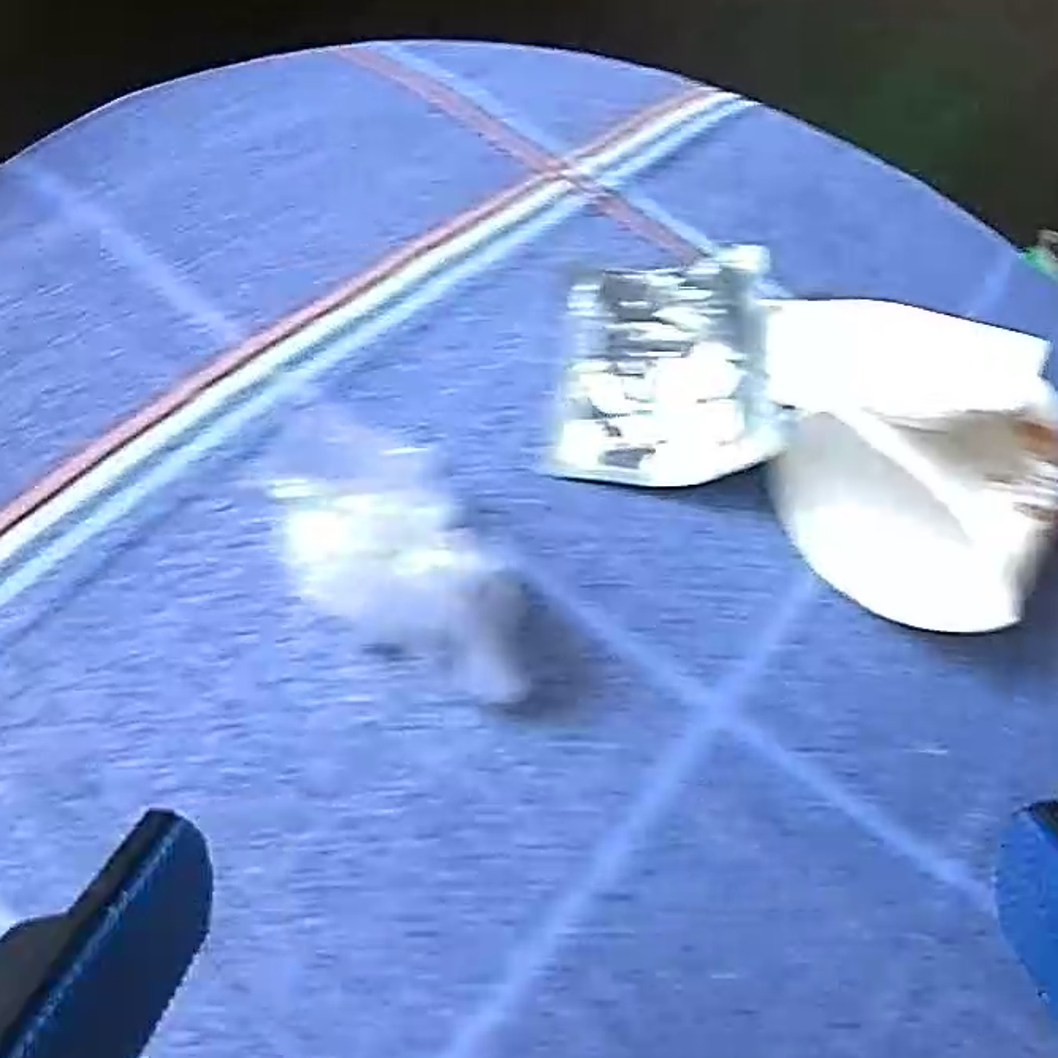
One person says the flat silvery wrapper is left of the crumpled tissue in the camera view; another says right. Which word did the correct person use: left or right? right
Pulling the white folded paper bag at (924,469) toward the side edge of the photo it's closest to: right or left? right
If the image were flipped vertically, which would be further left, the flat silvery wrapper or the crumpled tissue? the crumpled tissue
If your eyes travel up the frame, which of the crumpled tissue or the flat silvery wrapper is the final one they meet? the flat silvery wrapper
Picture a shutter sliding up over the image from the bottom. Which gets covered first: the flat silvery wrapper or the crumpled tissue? the crumpled tissue
